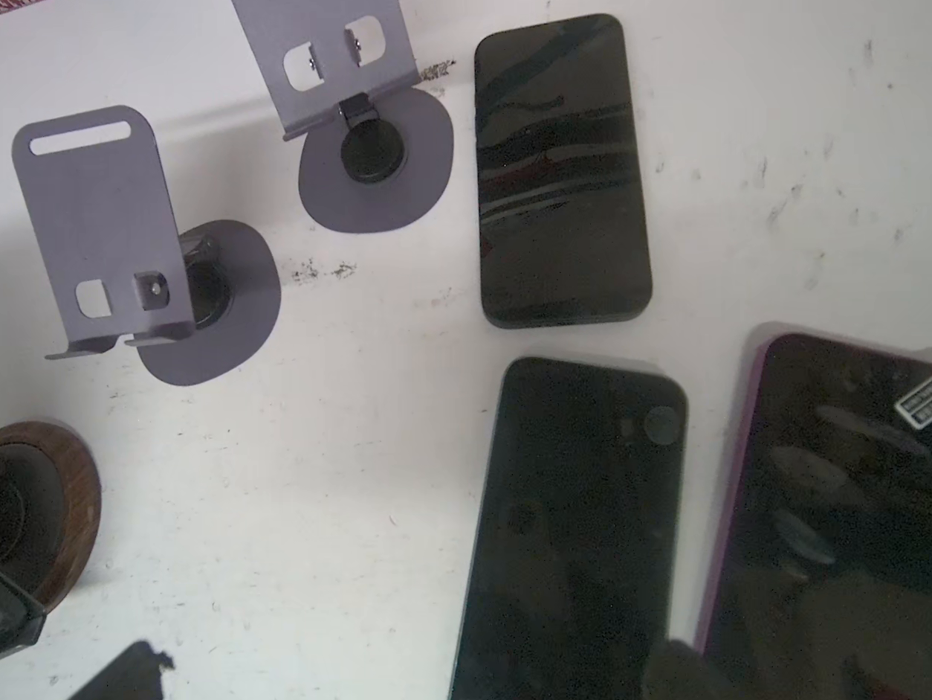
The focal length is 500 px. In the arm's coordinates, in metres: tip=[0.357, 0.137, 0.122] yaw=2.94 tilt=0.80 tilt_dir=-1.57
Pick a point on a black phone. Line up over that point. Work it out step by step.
Black phone: pixel (830, 631)
Going straight down, the gripper lands at: (460, 609)
Offset right in the picture ≈ 0.125 m
Offset up in the picture ≈ -0.005 m
Picture right, in the arm's axes = (cos(yaw), sin(yaw)) = (cos(2.94), sin(2.94)) = (-0.980, 0.200)
Picture up, in the arm's axes = (-sin(yaw), cos(yaw)) = (-0.200, -0.980)
Move = offset right × picture right + offset up × picture up = 0.125 × (-0.980, 0.200) + (-0.005) × (-0.200, -0.980) = (-0.121, 0.030) m
Target = tip + move = (0.357, 0.137) + (-0.121, 0.030) = (0.236, 0.167) m
Length of the move = √((-0.121)² + 0.030²) = 0.125 m
Lined up before moving (within 0.02 m)? 0.125 ≥ 0.02, so no
